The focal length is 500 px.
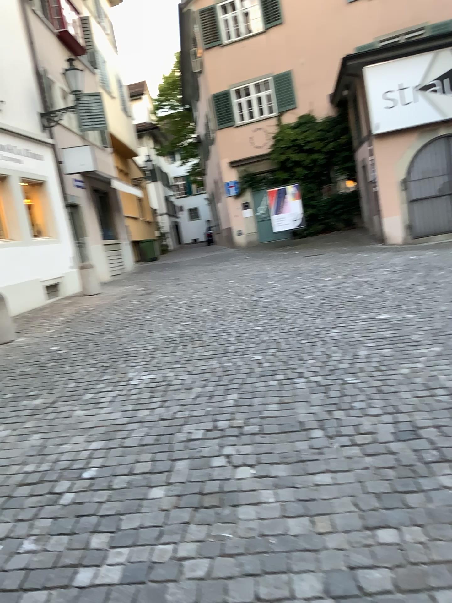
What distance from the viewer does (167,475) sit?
2572 millimetres

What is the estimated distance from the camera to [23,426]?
3477 mm

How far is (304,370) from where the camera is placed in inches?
155

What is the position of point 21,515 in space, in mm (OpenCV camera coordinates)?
(-970, 1051, 2385)

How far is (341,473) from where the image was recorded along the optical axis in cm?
237

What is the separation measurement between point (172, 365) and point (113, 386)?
2.05ft

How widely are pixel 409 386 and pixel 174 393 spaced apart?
1680 mm

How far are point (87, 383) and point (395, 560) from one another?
3070 millimetres

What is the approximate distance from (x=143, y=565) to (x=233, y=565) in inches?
13.9

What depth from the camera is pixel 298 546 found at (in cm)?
193

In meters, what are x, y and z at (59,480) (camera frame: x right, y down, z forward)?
(-0.88, 0.99, 2.66)

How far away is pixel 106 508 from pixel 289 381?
175 centimetres

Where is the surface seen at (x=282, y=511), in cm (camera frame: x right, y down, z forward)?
(25, 93, 216)

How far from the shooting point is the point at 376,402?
310 centimetres

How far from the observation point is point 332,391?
134 inches

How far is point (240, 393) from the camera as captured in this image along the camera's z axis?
3.62 metres

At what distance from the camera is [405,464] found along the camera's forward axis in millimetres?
2373

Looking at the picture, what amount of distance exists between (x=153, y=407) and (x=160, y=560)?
64.1 inches
